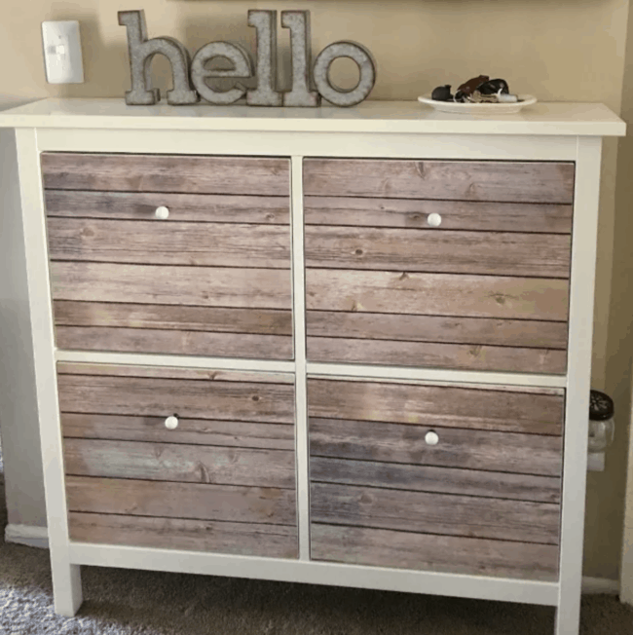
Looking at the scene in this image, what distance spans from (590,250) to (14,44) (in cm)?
136

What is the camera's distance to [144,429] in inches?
79.7

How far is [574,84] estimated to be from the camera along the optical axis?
203 centimetres

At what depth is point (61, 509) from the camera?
2111 mm

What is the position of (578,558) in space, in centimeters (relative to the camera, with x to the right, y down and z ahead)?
(51, 47, 191)

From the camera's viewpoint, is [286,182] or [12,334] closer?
[286,182]

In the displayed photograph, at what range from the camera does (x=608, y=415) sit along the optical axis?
6.82ft

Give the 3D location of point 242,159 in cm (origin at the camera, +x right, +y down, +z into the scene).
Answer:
(-14, -30, 184)

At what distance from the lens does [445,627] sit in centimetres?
212

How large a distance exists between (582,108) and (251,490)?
1.01 meters

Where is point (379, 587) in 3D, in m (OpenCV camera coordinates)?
(0.13, 0.55, 2.01)

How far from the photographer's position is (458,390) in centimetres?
188

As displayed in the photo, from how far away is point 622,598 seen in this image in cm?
221

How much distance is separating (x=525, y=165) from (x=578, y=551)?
76 centimetres

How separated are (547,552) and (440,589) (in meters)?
0.23

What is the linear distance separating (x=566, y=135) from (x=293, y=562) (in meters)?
1.00

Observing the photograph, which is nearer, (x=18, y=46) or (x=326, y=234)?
(x=326, y=234)

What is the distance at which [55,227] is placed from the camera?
1.96m

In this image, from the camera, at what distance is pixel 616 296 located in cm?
211

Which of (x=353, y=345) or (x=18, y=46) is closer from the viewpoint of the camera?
(x=353, y=345)

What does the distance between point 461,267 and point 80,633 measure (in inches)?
44.6
